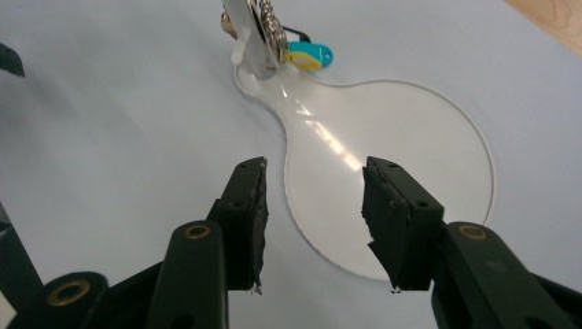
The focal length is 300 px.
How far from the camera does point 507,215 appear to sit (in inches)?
9.43

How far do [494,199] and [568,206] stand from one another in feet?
0.182

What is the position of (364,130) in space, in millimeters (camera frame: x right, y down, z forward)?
(66, -30, 267)

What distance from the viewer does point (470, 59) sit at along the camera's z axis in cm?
27.1

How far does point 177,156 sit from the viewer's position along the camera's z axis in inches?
11.33

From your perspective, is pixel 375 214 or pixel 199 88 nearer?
pixel 375 214

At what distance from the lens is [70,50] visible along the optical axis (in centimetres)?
33.0

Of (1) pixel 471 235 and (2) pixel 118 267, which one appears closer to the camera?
(1) pixel 471 235

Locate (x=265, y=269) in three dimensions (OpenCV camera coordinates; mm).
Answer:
(-21, 90, 256)

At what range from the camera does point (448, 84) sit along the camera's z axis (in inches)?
10.58

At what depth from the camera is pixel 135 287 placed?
6.2cm

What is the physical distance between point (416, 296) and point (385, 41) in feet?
0.750

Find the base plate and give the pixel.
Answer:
[412, 137]

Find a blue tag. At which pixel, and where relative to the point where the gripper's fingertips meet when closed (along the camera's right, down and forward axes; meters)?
(312, 52), offset (0.011, -0.110, 0.164)

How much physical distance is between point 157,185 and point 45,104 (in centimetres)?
16.5

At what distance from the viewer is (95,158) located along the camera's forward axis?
29.9cm

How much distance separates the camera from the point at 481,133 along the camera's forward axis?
0.252 meters

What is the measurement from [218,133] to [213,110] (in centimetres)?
2.5

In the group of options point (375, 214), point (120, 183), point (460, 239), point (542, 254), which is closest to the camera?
point (460, 239)
